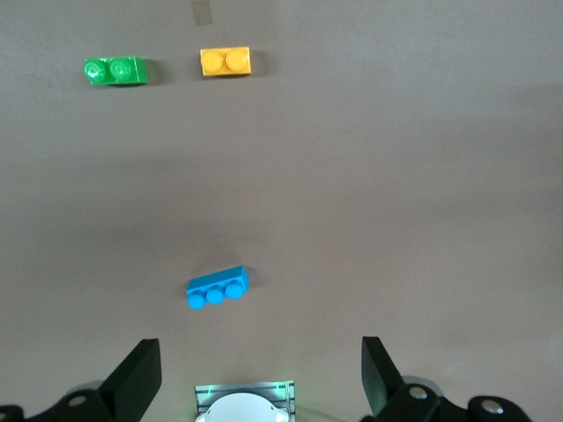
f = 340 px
**Answer with the object that is smaller in real life, the block at (230, 283) or the green brick at (104, 70).**
the green brick

**In screen terms, is the block at (230, 283) up or down from the green brick at (104, 70)?**
down

**If the green brick at (104, 70) stays put, which way does the block at (230, 283) go to reach it, right or left?**
left

